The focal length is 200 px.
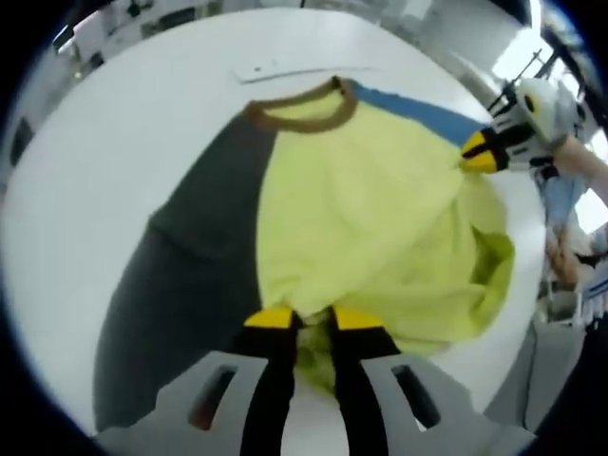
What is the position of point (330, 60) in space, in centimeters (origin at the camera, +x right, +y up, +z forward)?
(3.2, 27.6, 26.1)

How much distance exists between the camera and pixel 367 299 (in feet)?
0.394

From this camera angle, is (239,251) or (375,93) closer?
(239,251)

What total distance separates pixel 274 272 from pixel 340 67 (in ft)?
1.043

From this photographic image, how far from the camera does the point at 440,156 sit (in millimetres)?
208

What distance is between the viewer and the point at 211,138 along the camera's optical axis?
0.533ft

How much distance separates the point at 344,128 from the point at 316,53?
0.710 ft

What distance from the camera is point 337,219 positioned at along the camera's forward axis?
5.95 inches

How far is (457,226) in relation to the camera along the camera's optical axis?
164 millimetres

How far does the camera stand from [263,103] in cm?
18.4

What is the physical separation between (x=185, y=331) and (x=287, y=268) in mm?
87

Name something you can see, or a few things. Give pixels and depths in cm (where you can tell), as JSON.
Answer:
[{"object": "grey sleeve", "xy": [180, 275], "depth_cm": 11.6}, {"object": "white round table", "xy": [104, 142]}, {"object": "brown collar", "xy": [304, 115], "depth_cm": 18.7}, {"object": "yellow T-shirt", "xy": [361, 218], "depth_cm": 15.5}, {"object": "blue sleeve", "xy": [418, 110], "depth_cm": 24.8}, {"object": "strip", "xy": [262, 70], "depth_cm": 21.6}]

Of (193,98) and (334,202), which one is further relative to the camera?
(193,98)

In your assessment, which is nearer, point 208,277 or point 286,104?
point 208,277

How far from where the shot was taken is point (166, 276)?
0.113 meters

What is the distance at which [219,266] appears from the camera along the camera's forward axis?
0.408 feet

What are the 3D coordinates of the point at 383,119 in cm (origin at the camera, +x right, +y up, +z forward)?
(8.8, 12.6, 21.2)

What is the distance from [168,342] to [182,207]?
0.103 meters
